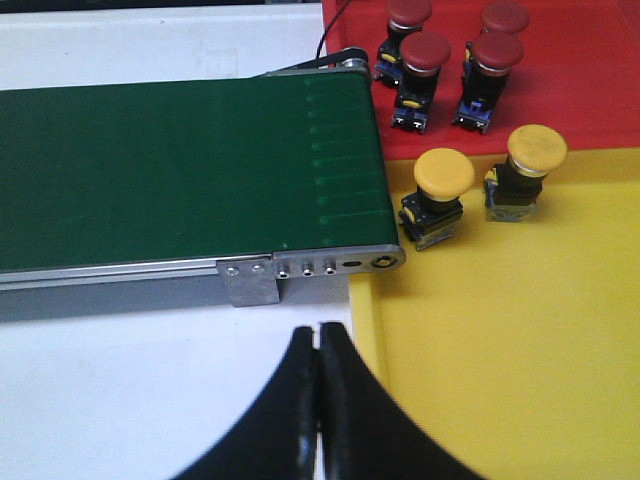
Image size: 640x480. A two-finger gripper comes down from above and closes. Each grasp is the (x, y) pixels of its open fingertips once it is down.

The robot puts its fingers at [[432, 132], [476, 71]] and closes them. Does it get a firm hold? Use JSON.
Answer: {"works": false, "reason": "misses"}

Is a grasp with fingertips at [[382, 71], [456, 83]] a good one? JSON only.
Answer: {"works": true}

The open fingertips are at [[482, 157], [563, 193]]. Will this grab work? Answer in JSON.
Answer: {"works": true}

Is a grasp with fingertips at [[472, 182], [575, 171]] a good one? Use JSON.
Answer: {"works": true}

